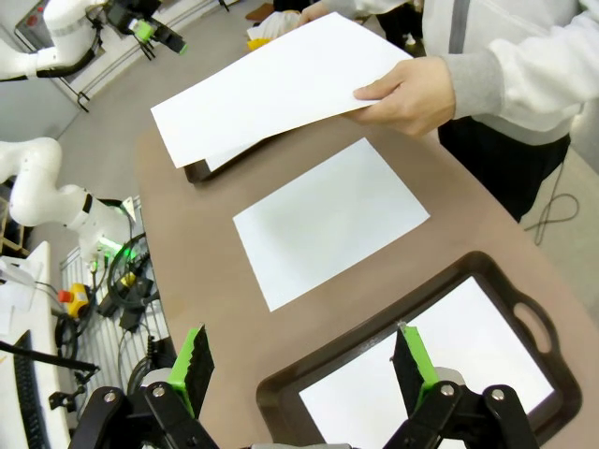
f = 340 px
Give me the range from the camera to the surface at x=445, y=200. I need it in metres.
Approx. 0.509 metres.
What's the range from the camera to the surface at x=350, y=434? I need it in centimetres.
Approx. 40.1 centimetres.
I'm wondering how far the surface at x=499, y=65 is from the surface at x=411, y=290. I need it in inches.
Approx. 13.0 inches.
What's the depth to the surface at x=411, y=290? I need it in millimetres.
Approx. 470 millimetres.
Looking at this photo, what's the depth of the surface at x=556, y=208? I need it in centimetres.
Approx. 122.9 centimetres.
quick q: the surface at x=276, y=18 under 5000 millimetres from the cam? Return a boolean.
True
